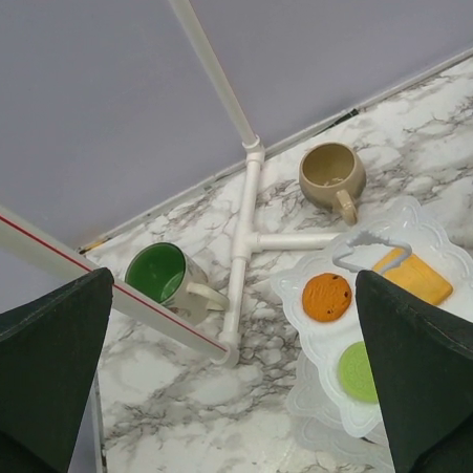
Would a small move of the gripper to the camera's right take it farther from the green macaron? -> no
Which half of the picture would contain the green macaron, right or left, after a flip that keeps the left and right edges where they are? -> right
